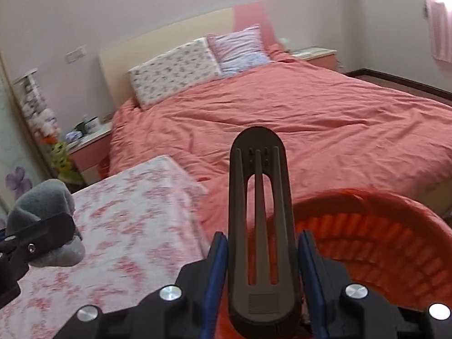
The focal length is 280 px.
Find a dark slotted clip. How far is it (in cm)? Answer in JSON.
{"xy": [261, 236], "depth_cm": 12.1}
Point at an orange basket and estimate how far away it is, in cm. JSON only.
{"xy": [425, 240], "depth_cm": 28.7}
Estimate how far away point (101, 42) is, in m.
1.84
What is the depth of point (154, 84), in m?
1.92
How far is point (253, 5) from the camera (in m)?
2.19
